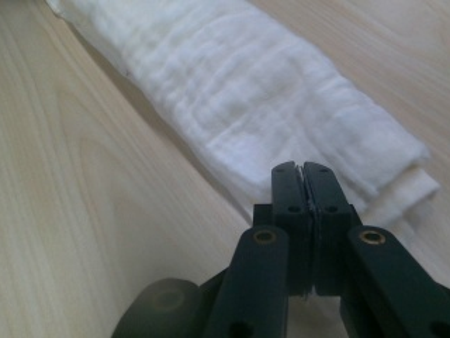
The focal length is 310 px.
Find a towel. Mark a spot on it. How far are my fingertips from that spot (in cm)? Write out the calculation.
Where the fingertips would meet: pixel (296, 192), depth ≈ 11.2 cm
Towel: pixel (256, 100), depth ≈ 12.6 cm
Forward = object depth - fingertip depth = 12.6 - 11.2 = 1.4 cm
Right of the fingertips ≈ -1.5 cm
Down from the fingertips ≈ -3.7 cm
Distance = √(forward² + right² + down²) = √(1.4² + (-1.5)² + (-3.7)²) = 4.2 cm
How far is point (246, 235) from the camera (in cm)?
7.1
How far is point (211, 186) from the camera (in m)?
0.128
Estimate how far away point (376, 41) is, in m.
0.156
